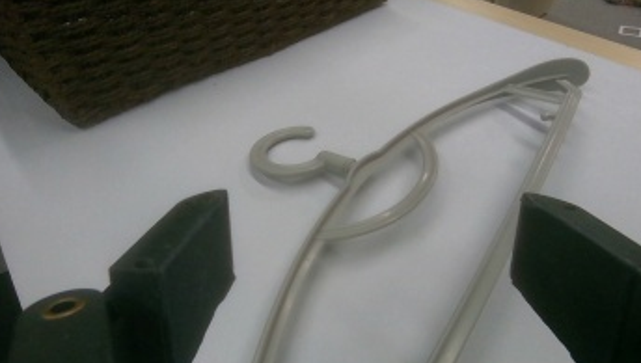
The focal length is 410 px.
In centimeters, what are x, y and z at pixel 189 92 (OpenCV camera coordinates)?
(-11.8, -8.1, 37.2)

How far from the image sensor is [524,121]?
320 mm

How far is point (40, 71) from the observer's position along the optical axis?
0.307 m

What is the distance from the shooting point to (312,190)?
276 millimetres

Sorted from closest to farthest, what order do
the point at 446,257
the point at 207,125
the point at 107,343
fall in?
the point at 107,343, the point at 446,257, the point at 207,125

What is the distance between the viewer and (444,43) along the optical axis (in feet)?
1.376

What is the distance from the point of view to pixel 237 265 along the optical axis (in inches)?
9.30

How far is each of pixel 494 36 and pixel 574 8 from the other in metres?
2.102

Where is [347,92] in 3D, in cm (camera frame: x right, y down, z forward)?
(2.4, -8.0, 36.2)

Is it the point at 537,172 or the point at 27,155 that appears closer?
the point at 537,172

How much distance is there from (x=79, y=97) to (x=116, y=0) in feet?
0.262

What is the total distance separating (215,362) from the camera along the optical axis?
0.196m

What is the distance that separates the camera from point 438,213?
256 millimetres

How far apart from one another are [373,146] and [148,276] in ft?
0.833

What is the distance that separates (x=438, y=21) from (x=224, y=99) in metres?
0.265

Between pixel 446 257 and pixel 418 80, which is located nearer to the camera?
pixel 446 257

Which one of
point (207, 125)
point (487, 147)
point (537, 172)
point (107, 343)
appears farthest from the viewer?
point (207, 125)

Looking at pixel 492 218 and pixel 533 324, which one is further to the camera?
pixel 492 218

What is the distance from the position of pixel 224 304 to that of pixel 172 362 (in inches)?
6.09

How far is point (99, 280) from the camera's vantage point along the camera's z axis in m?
0.233

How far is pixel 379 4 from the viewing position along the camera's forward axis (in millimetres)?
491

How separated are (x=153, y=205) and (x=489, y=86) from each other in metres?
0.273

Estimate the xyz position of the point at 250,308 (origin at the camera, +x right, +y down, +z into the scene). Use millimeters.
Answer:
(-37, 67, 216)
